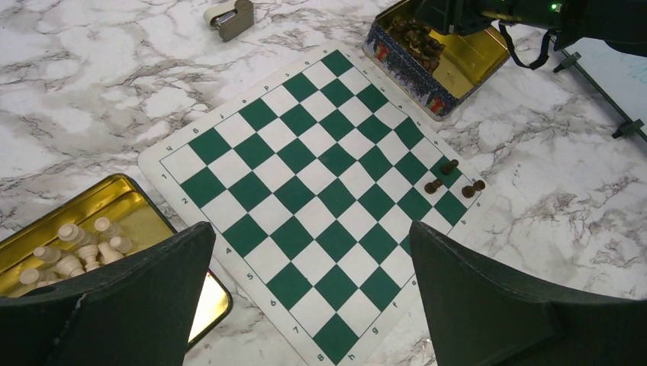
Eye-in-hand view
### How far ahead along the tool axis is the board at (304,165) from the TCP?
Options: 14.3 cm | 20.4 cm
20.4 cm

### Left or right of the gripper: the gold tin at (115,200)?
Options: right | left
left

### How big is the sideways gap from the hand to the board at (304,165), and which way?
left 1.9 cm

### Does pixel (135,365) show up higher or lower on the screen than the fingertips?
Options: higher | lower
lower

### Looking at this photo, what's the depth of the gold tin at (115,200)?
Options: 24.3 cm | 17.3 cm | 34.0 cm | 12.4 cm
34.0 cm

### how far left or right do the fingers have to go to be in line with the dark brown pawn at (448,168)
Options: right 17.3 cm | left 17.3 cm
right 17.3 cm

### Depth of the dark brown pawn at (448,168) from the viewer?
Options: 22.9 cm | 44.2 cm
44.2 cm

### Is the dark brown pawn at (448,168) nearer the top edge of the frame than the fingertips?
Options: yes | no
yes

